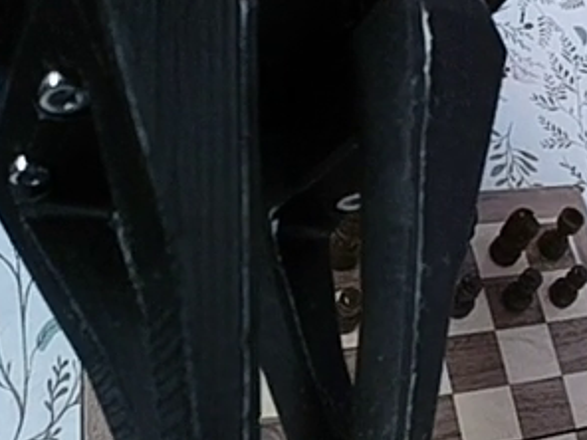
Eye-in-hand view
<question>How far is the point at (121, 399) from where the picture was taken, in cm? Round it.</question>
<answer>8</answer>
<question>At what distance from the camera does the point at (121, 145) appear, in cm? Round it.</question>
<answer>7</answer>
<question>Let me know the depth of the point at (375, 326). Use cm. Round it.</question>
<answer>9</answer>
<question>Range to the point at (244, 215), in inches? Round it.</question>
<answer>3</answer>
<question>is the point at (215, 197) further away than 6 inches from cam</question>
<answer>No</answer>
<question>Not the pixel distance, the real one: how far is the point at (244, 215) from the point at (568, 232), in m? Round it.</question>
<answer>0.31</answer>
